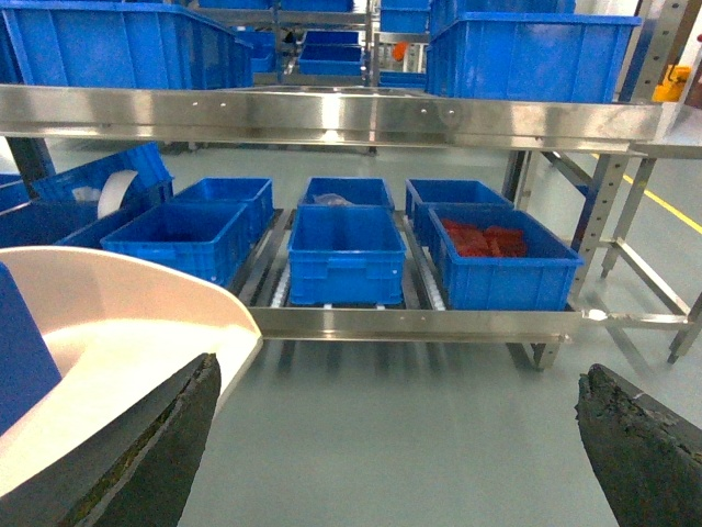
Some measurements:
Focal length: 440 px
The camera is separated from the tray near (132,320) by 28.9 centimetres.
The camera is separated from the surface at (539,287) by 117.4 centimetres.
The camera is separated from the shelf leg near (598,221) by 116.6 centimetres.
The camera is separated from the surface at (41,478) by 6.3 centimetres.
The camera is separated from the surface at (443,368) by 143.5 centimetres.
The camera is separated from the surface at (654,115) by 89.7 centimetres.
